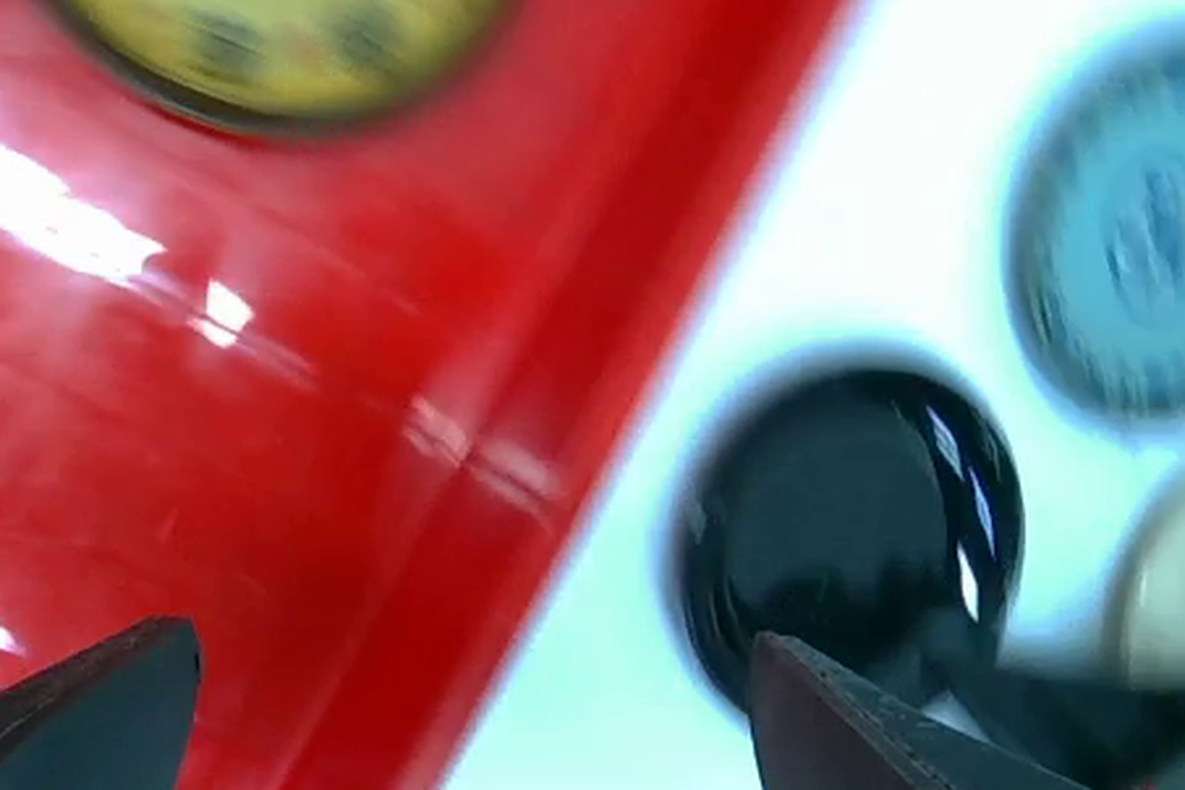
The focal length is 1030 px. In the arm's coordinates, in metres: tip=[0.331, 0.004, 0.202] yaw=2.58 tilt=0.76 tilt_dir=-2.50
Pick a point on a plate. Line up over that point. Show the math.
Plate: pixel (273, 1)
Going straight down, the gripper lands at: (297, 483)
Error right in the image ≈ -0.005 m
Error up in the image ≈ 0.139 m
Image right, in the arm's axes = (cos(yaw), sin(yaw)) = (cos(2.58), sin(2.58)) = (-0.846, 0.533)
Image up, in the arm's axes = (-sin(yaw), cos(yaw)) = (-0.533, -0.846)
Move = error right × image right + error up × image up = -0.005 × (-0.846, 0.533) + 0.139 × (-0.533, -0.846) = (-0.070, -0.120) m
Goal = tip + move = (0.331, 0.004) + (-0.070, -0.120) = (0.261, -0.116) m
Distance to move = √((-0.070)² + (-0.120)²) = 0.139 m
Lined up before moving (within 0.02 m)? 0.139 ≥ 0.02, so no
